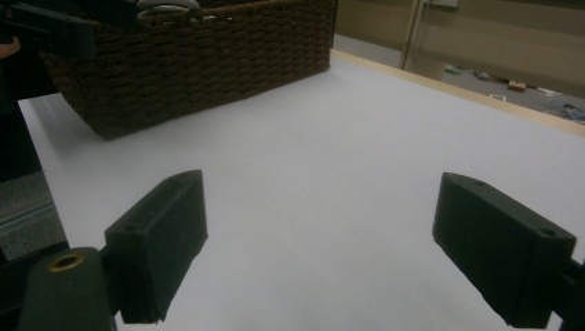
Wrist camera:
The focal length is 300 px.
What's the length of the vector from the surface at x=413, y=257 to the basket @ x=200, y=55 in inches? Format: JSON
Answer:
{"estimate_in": 12.5}
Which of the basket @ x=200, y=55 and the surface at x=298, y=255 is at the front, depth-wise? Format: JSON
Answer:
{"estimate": "surface at x=298, y=255"}
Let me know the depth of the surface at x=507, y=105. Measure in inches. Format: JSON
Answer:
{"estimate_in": 18.7}
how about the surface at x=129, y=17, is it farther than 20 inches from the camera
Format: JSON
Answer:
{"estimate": false}
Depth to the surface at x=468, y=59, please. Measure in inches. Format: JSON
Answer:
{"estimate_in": 58.5}
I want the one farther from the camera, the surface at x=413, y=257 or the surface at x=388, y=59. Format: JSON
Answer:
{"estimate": "surface at x=388, y=59"}
